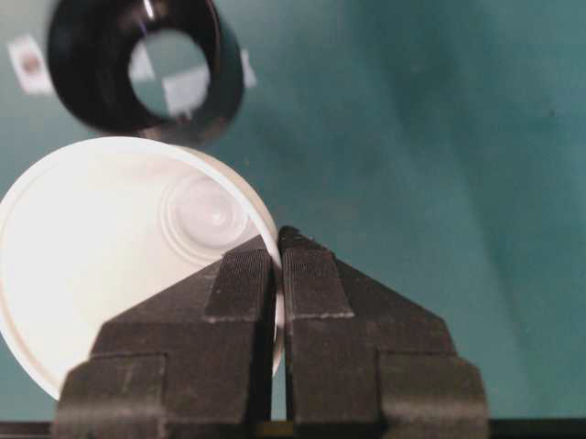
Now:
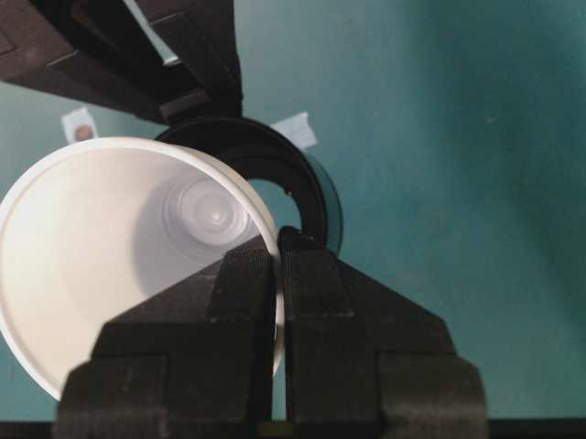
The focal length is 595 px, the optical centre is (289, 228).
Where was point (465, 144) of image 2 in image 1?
[393, 92]
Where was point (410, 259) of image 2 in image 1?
[338, 195]
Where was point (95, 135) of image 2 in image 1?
[43, 65]
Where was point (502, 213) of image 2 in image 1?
[422, 156]
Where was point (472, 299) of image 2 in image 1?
[392, 233]
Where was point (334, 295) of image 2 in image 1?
on the gripper
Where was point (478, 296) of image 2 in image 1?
[397, 231]
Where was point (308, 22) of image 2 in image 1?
out of view
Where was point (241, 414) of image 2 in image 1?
on the gripper
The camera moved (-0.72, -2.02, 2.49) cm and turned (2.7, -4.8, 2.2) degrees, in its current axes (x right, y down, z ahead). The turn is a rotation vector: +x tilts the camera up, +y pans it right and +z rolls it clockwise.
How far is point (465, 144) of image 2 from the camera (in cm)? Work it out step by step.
Same point in image 1: (393, 92)
Lens distortion: small
Without the rotation = (393, 92) rotated by (-2.7, 4.8, -2.2) degrees = (439, 114)
Shift in y = 114 − 144 = -30 px
Pixels from centre = 114 − 228 = -114 px
Depth = (focal length × move down − pixels from centre × move ahead) / shift = (595 × (-2.02) − (-114) × 2.49) / (-30) = (-1201.9 − (-283.86)) / (-30) = -918.04 / (-30) = 30.6 cm
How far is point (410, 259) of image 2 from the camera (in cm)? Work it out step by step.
Same point in image 1: (338, 195)
Lens distortion: small
Without the rotation = (338, 195) rotated by (-2.7, 4.8, -2.2) degrees = (388, 220)
Shift in y = 220 − 259 = -39 px
Pixels from centre = 220 − 228 = -8 px
Depth = (focal length × move down − pixels from centre × move ahead) / shift = (595 × (-2.02) − (-8) × 2.49) / (-39) = (-1201.9 − (-19.92)) / (-39) = -1181.98 / (-39) = 30.3 cm
